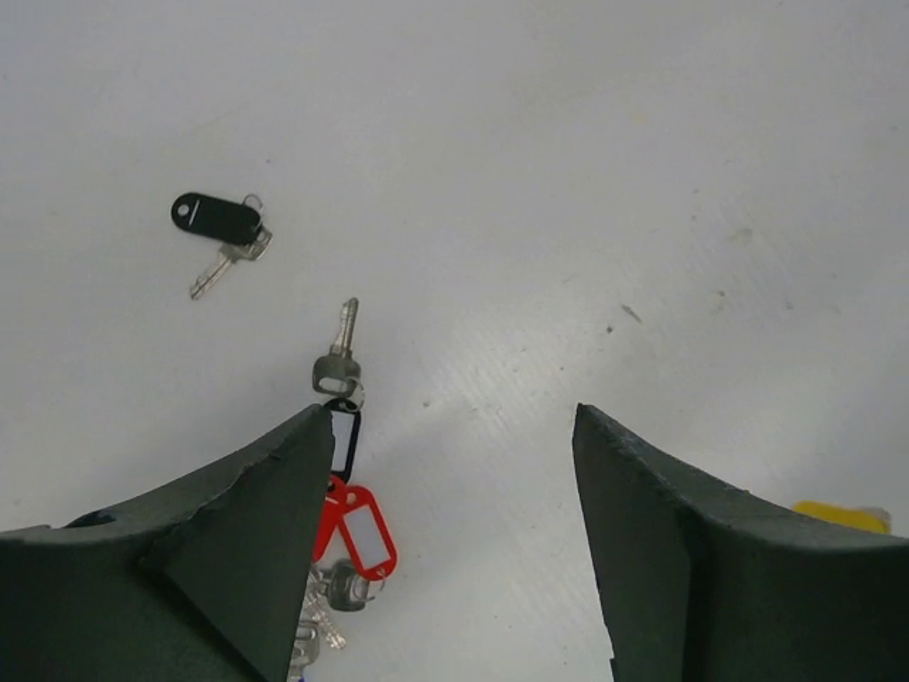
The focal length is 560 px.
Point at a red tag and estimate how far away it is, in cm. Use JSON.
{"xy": [371, 546], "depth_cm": 28.2}
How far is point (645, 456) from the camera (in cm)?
10.4
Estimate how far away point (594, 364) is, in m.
0.309
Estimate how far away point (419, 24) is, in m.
0.322
